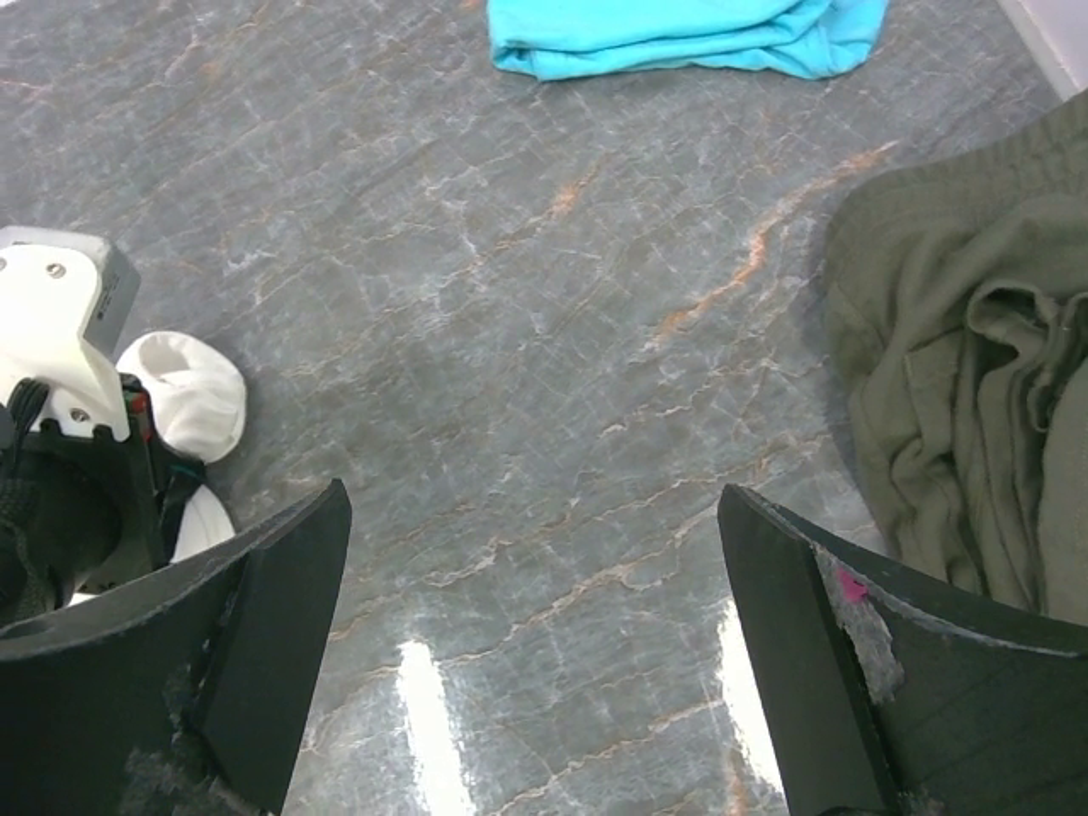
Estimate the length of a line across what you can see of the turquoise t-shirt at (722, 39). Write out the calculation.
Actual span ≈ 22.2 cm
Endpoints: (492, 39), (876, 39)
Span in pixels = 876 - 492 = 384 px
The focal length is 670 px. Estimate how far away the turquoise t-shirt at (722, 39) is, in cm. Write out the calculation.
Distance = focal length · actual span / span in pixels = 670 · 22.2 / 384 = 38.7 cm
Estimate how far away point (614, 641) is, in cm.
32.0
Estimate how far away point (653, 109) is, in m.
0.395
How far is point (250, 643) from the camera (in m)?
0.099
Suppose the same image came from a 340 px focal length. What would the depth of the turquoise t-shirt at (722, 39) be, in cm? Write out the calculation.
Distance = focal length · actual span / span in pixels = 340 · 22.2 / 384 = 19.7 cm
